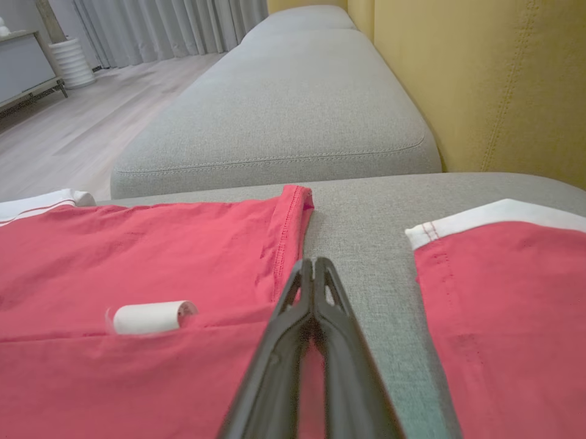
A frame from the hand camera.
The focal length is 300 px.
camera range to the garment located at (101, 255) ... 238mm
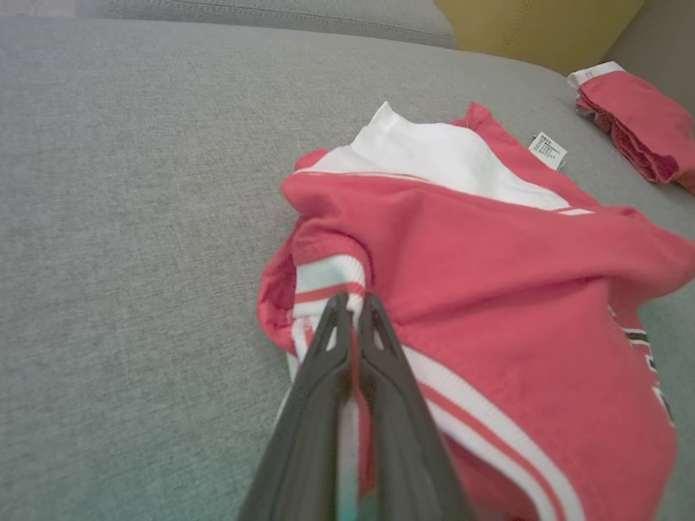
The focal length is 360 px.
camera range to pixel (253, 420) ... 115mm
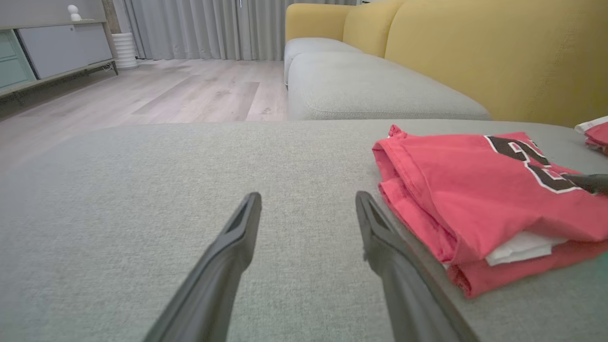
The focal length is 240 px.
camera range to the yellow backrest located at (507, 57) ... 652mm
